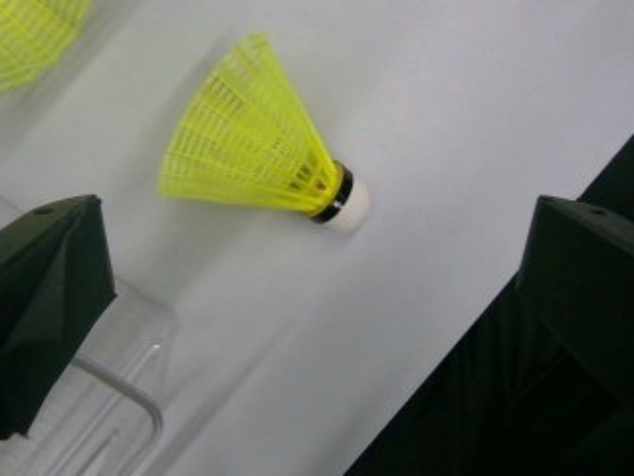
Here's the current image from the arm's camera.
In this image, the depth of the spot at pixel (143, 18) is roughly 16.4 cm.
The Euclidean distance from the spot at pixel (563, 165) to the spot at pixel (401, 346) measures 12.4 cm.
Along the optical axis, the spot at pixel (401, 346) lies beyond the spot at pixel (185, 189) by 4.2 cm.
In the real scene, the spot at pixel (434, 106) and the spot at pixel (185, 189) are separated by 11.9 cm, point to point.
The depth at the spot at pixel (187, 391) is 19.8 cm.
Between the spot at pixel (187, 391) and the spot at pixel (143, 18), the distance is 16.1 cm.
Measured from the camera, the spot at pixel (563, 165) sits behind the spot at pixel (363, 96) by 3.2 cm.
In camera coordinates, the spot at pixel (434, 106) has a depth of 20.1 cm.
